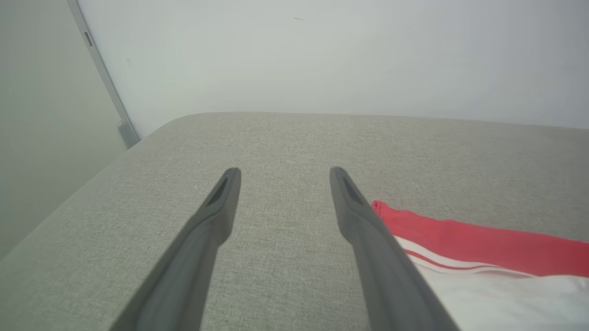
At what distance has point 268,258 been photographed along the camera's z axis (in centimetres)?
20.2

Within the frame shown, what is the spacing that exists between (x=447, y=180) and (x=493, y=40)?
0.46 meters

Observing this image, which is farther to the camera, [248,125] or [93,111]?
[93,111]

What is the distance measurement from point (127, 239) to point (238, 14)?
0.55m

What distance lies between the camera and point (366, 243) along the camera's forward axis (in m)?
0.07

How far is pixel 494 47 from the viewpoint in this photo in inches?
19.64

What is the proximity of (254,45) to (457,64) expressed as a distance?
0.51 meters

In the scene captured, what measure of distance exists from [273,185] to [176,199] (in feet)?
0.39

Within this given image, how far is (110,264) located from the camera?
0.21 meters

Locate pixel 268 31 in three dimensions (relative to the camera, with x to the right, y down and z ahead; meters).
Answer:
(-0.065, -0.320, 0.559)

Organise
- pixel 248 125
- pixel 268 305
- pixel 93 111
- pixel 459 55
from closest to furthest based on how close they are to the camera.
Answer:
pixel 268 305, pixel 248 125, pixel 459 55, pixel 93 111

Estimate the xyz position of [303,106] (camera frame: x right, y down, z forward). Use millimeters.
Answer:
(26, -153, 659)

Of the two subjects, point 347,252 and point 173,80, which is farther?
point 173,80

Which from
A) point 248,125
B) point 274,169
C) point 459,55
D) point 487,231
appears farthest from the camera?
point 459,55

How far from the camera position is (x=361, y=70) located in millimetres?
577

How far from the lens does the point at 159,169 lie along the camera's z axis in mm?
325

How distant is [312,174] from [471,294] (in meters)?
0.19

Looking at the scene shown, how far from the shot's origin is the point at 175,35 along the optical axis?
0.60 m

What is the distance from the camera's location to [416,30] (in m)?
0.51

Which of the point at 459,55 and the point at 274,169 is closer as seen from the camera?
the point at 274,169

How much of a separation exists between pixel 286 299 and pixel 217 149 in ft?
0.81

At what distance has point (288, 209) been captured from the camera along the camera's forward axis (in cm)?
24.3

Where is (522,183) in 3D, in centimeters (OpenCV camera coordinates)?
(27.3, 3.0, 25.7)
